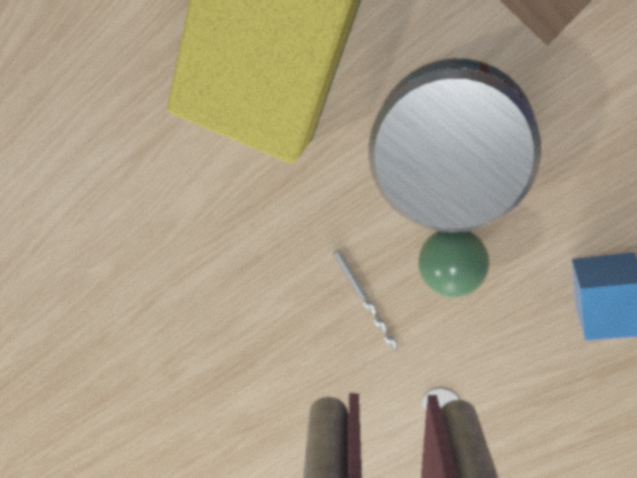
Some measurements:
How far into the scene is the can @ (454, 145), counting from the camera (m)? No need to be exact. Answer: 0.29
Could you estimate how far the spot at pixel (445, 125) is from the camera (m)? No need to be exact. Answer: 0.29
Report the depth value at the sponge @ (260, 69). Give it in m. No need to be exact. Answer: 0.29
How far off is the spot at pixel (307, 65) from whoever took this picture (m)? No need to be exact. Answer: 0.29
